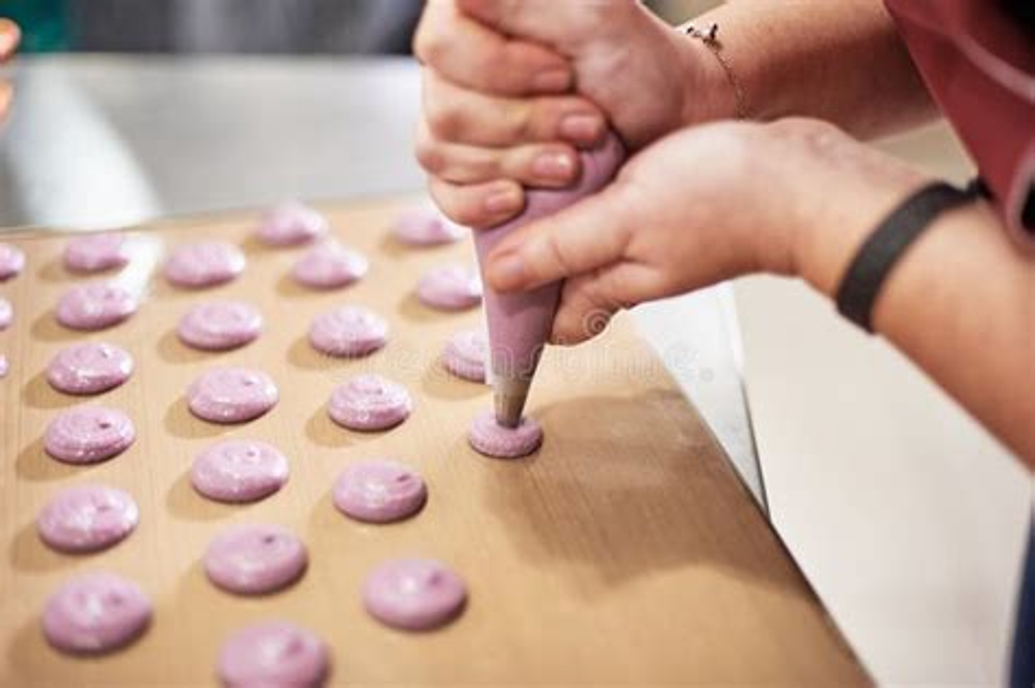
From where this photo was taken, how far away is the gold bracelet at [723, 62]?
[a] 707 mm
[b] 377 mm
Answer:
[a] 707 mm
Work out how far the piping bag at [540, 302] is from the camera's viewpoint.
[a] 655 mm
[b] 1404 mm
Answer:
[a] 655 mm
